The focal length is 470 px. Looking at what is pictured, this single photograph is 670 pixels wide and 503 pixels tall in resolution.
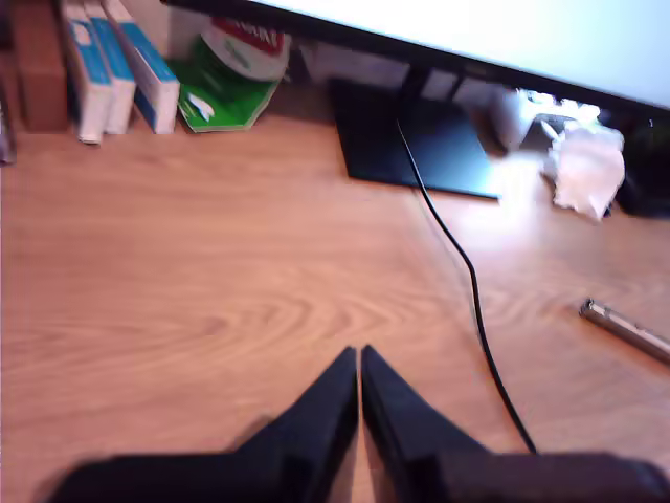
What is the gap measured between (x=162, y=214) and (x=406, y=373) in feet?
0.711

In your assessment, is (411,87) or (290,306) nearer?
(290,306)

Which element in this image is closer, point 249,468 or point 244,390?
point 249,468

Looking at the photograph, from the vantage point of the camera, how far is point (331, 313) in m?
0.349

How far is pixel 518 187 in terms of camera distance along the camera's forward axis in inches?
21.84

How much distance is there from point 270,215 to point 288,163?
7.6 cm

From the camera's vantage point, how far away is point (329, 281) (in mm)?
368

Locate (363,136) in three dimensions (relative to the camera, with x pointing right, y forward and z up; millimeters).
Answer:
(18, 509, 134)

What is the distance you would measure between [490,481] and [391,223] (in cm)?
39.0

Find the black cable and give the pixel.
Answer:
(476,294)

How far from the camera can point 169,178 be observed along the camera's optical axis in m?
0.386

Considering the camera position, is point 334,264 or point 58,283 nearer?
point 58,283

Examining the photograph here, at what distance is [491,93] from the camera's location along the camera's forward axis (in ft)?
2.116

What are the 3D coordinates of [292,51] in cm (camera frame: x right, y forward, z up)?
(-5.9, 52.1, 23.0)

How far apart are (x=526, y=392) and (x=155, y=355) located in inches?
10.36

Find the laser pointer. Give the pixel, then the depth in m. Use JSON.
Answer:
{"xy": [627, 330], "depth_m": 0.425}

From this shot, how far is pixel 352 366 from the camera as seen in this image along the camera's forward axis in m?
0.116

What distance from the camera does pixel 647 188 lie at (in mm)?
605

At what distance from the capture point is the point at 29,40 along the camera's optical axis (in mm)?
359
